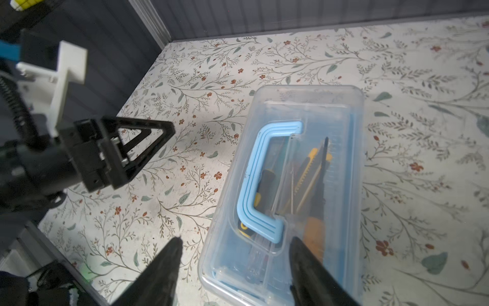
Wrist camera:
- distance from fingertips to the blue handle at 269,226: 97 millimetres.
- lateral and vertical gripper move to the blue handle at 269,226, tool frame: 37 millimetres right; 62 millimetres down.
